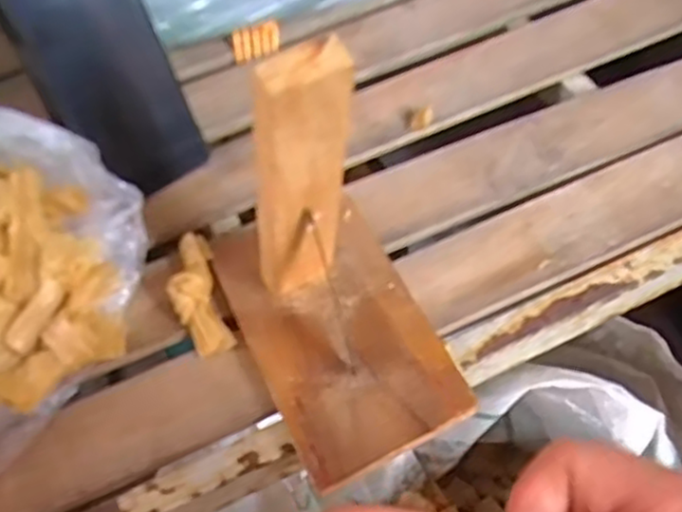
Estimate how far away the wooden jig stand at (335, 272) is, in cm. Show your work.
Endpoints: (256, 64), (397, 454)
True span ≈ 20.4 cm
Apparent span = sqrt((397 - 256)^2 + (454 - 64)^2) = 415 px
Focal length ≈ 720 px
Distance from the camera = focal length * true span / apparent span = 720 * 20.4 / 415 = 35.4 cm
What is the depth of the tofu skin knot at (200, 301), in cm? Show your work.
Endpoints: (183, 235), (216, 353)
True span ≈ 7.5 cm
Apparent span = sqrt((216 - 183)^2 + (353 - 235)^2) = 123 px
Distance from the camera = focal length * true span / apparent span = 720 * 7.5 / 123 = 43.9 cm
